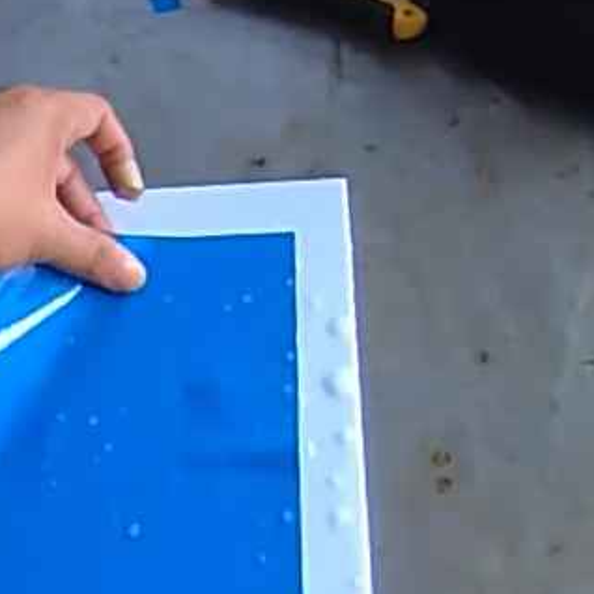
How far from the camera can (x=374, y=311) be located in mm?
575

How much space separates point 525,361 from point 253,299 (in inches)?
4.98

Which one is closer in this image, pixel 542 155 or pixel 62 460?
pixel 62 460

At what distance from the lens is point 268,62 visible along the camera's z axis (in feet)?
2.15

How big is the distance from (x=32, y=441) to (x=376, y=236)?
0.18 metres

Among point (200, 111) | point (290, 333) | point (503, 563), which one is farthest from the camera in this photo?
point (200, 111)

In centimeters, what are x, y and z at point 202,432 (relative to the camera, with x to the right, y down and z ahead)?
(-4.0, 5.7, 54.3)

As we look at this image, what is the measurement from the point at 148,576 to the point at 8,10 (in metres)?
0.33

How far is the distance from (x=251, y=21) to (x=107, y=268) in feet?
0.58

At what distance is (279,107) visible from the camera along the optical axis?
64.3cm

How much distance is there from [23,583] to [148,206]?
186 mm

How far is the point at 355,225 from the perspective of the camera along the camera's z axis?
603 millimetres

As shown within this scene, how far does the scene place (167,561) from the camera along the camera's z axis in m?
0.52

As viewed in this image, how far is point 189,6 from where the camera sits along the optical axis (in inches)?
26.69

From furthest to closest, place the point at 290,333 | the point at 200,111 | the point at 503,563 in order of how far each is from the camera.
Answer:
the point at 200,111 > the point at 290,333 > the point at 503,563

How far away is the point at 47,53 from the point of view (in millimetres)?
666

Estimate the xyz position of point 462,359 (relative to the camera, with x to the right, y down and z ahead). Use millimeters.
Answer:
(74, 28, 561)

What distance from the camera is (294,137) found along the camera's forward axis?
0.64m

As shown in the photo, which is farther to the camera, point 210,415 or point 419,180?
point 419,180

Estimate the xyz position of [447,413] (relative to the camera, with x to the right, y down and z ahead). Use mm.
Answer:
(65, 50, 548)

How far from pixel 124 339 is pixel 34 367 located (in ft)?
0.14

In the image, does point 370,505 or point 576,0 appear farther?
point 576,0

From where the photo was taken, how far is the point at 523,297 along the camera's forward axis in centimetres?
57.3
